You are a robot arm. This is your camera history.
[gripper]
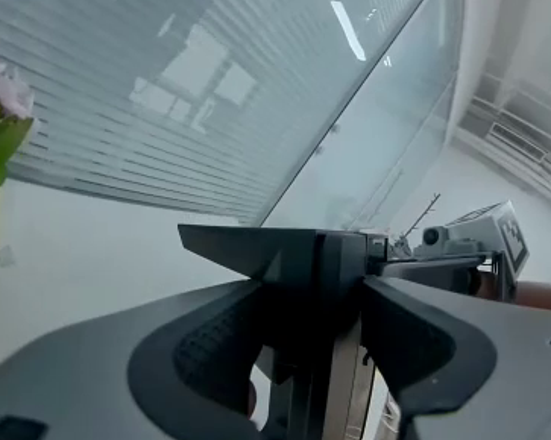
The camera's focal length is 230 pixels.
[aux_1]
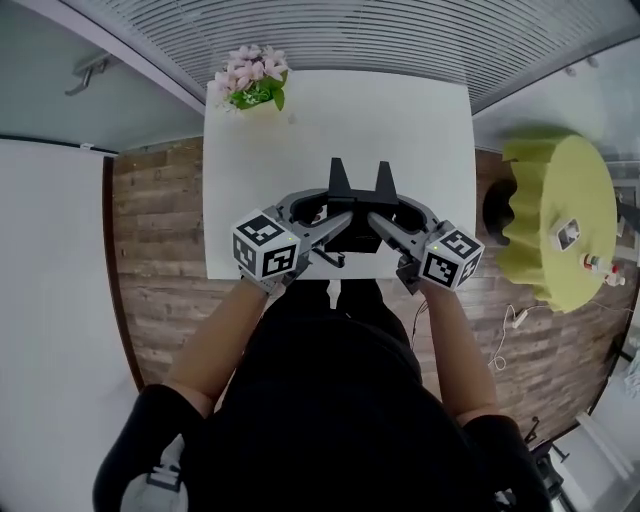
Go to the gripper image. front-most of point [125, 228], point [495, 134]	point [125, 228]
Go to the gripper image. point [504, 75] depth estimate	1561 mm
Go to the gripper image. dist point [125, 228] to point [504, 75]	3636 mm
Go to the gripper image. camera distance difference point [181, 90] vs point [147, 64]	69 mm
